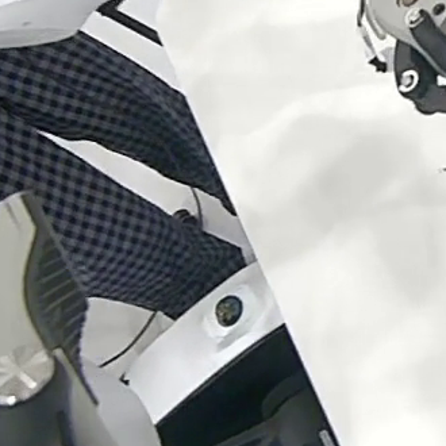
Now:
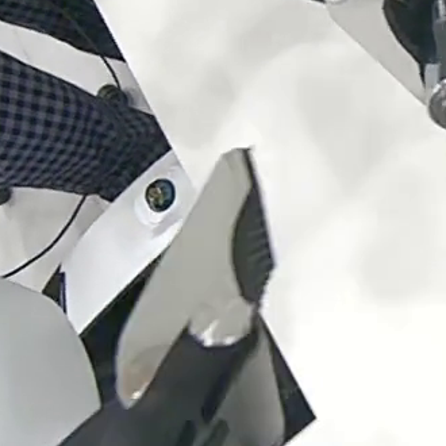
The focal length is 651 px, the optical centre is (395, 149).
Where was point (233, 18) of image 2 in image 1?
[320, 158]
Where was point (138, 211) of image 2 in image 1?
[206, 325]
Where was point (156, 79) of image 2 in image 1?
[253, 209]
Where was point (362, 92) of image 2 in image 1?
[428, 222]
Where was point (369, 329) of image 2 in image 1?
[423, 432]
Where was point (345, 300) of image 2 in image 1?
[402, 405]
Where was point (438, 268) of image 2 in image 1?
out of view
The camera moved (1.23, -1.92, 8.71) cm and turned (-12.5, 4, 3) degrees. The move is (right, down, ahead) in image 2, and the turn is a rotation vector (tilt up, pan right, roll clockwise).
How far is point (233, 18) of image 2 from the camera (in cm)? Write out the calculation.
Same point in image 1: (320, 158)
Lens distortion: small
Without the rotation = (320, 158) rotated by (12.5, -4, -3) degrees = (268, 19)
Shift in x = 268 - 233 = 35 px
Pixels from centre = 268 - 395 = -127 px
Depth = (focal length · move right - pixels from centre · move ahead) / shift = (651 · 1.23 - (-127) · 8.71) / 35 = (800.73 - (-1106.17)) / 35 = 1906.9 / 35 = 54.5 cm
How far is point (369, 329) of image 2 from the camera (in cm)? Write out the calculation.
Same point in image 1: (423, 432)
Lens distortion: too large to triangulate
Depth by eye ≈ 46.0 cm
